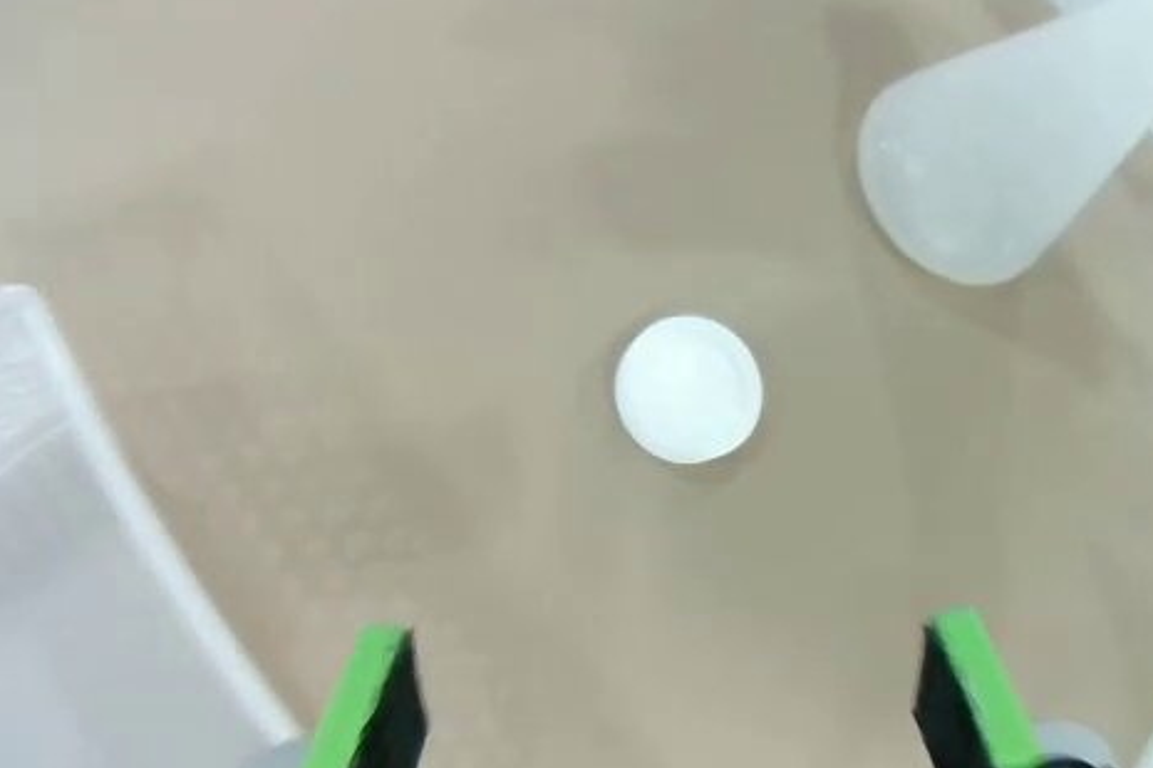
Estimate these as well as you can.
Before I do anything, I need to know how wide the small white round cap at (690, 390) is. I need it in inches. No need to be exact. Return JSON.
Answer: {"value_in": 2}
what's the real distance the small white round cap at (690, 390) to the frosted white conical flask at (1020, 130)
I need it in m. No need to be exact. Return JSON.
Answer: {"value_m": 0.16}
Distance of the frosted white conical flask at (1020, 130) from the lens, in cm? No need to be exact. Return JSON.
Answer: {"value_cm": 32}
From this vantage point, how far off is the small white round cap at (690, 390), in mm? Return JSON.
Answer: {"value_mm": 323}
